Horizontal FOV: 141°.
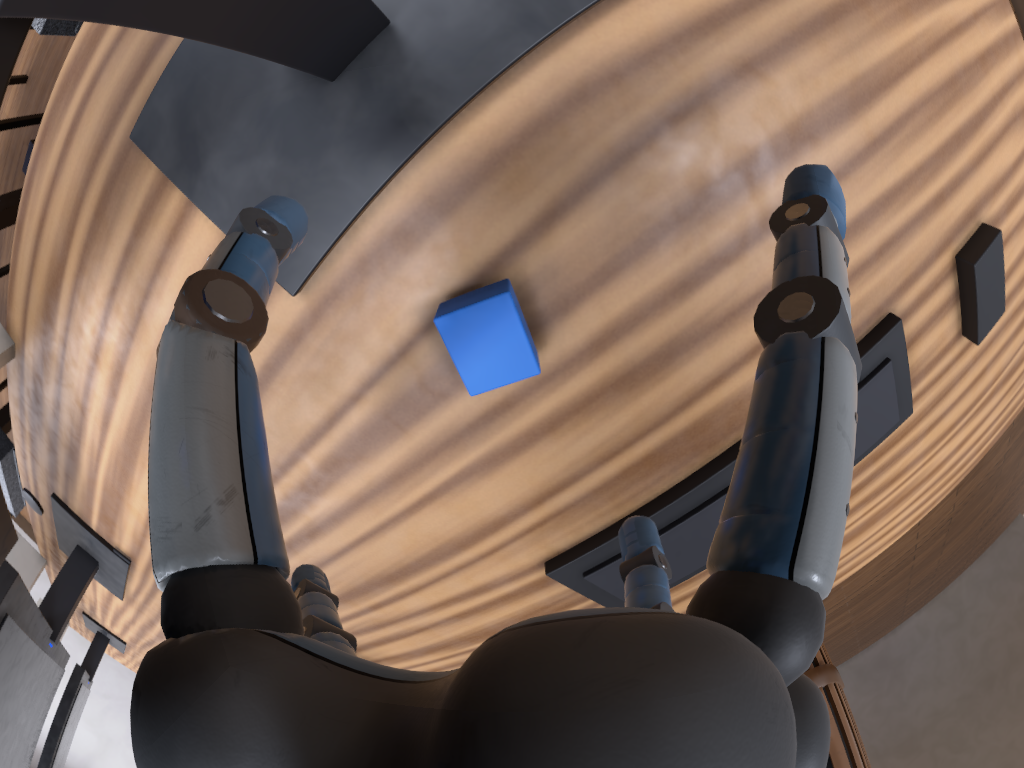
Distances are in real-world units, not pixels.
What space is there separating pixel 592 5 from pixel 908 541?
3756mm

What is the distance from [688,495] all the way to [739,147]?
292 mm

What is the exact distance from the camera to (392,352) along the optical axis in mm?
290

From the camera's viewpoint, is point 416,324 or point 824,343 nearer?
point 824,343

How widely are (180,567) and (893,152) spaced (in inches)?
17.68

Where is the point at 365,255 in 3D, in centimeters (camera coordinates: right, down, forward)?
(-9.6, -8.4, 25.3)

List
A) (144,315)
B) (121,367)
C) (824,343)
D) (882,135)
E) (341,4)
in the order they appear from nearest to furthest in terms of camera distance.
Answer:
(824,343), (341,4), (882,135), (144,315), (121,367)

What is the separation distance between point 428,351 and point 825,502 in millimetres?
268

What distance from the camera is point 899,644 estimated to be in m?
3.252

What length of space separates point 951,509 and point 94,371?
14.381 feet

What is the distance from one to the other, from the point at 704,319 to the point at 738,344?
0.041 metres

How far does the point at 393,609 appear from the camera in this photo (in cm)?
47.8

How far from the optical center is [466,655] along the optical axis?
558 mm

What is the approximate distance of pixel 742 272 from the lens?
263 millimetres

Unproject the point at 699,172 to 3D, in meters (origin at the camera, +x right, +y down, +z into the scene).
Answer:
(0.121, -0.137, 0.228)

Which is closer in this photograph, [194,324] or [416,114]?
[194,324]

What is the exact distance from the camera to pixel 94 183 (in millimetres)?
194

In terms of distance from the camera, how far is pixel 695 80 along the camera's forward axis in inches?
7.71

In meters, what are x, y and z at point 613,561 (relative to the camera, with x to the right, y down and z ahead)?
(0.102, 0.179, 0.387)

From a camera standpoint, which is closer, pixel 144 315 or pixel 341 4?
pixel 341 4

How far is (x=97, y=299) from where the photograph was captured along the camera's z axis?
247 millimetres

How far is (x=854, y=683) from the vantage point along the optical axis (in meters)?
3.417

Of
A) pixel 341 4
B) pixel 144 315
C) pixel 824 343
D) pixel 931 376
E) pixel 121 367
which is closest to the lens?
pixel 824 343
